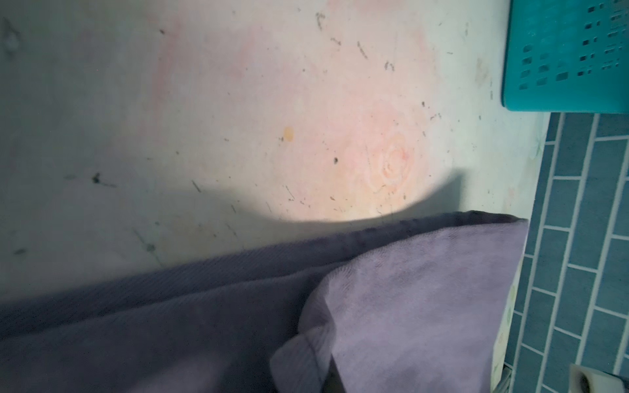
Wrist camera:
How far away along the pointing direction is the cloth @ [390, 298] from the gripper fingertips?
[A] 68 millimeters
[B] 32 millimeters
B
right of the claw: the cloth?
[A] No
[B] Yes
B
